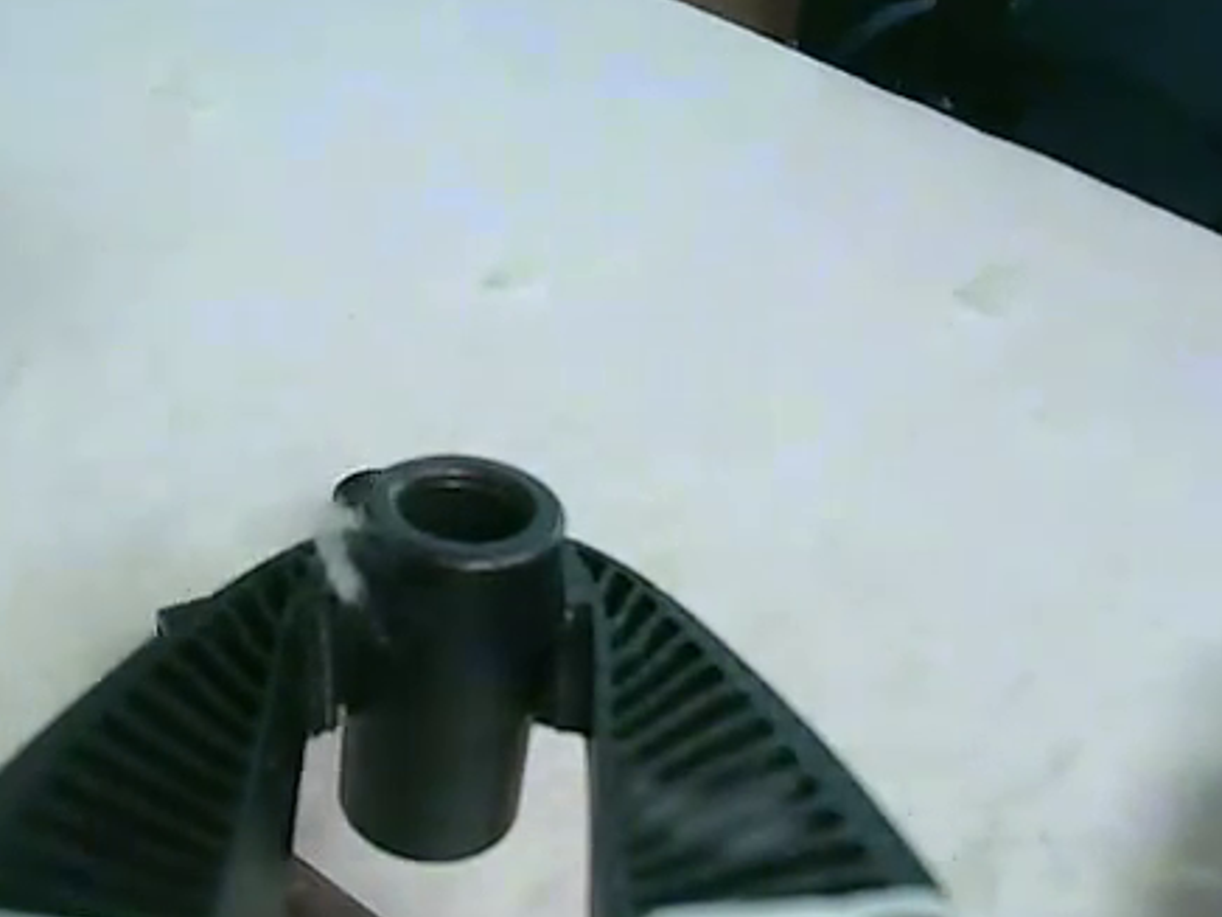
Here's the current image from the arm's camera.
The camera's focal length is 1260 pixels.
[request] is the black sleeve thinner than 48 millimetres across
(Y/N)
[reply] Y
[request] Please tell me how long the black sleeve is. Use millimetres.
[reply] 42 millimetres
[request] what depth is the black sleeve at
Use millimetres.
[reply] 117 millimetres
